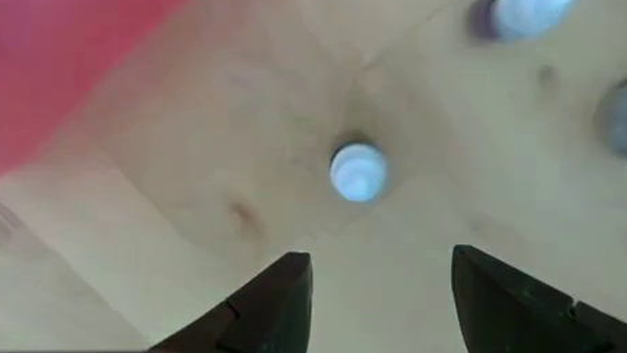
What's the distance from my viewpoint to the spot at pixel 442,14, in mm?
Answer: 159 millimetres
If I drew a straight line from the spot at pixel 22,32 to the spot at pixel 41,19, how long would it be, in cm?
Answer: 0.9 centimetres
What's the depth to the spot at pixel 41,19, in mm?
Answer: 168 millimetres
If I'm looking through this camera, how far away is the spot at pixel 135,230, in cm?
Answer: 18.4 centimetres
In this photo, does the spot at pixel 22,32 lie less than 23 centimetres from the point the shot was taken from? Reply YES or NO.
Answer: YES
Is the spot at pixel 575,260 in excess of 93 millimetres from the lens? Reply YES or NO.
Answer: YES
